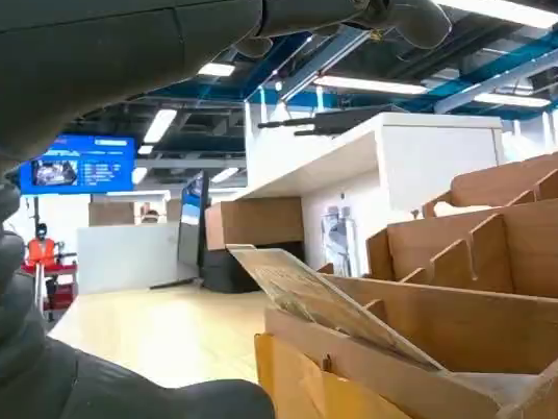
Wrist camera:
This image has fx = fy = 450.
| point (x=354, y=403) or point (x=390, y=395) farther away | point (x=354, y=403) |
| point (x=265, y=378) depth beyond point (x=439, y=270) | 6.1 cm |
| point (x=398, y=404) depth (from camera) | 12.6 cm |
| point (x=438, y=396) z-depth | 10.8 cm |
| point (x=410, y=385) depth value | 11.9 cm |
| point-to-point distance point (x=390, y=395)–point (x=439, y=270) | 7.5 cm |
